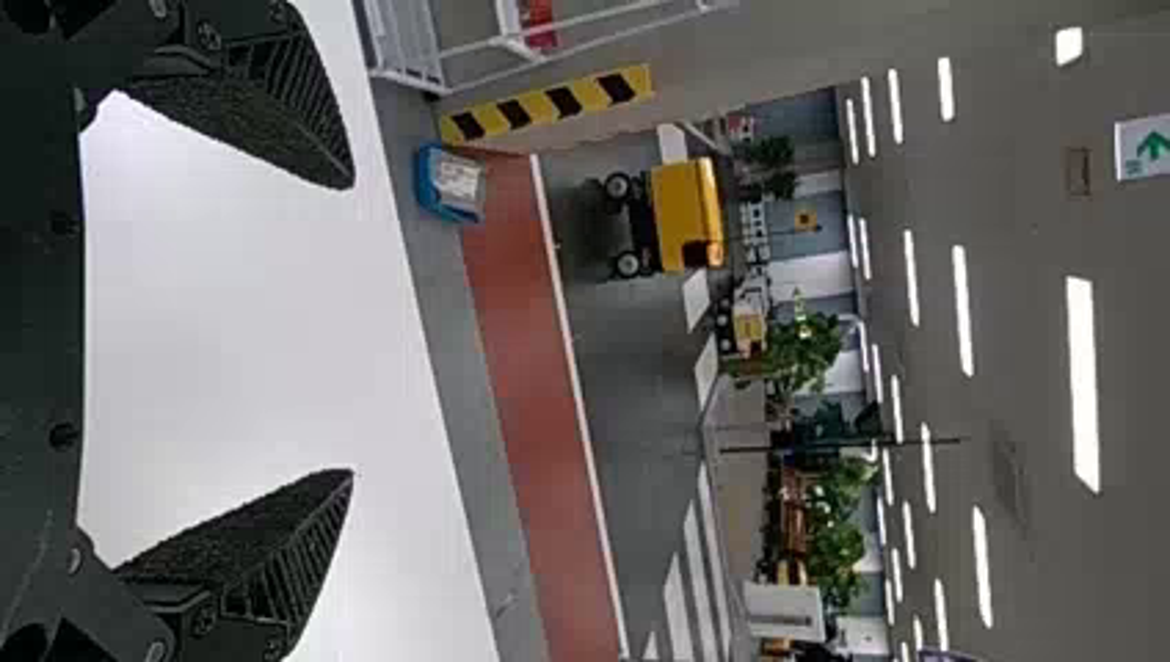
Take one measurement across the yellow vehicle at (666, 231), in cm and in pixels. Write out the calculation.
Physical size ≈ 68.2 cm
Edge pixels: (659, 169), (671, 270)
Size in pixels = √((671 − 659)² + (270 − 169)²) = 102 px
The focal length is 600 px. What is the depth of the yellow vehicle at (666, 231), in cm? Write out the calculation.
Distance = focal length × physical size ÷ size in pixels = 600 × 68.2 ÷ 102 = 401.2 cm
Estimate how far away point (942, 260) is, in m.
6.344
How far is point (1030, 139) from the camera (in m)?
3.774
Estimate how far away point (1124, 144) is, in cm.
230.6
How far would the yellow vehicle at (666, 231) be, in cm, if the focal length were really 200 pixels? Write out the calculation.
Distance = focal length × physical size ÷ size in pixels = 200 × 68.2 ÷ 102 = 133.7 cm
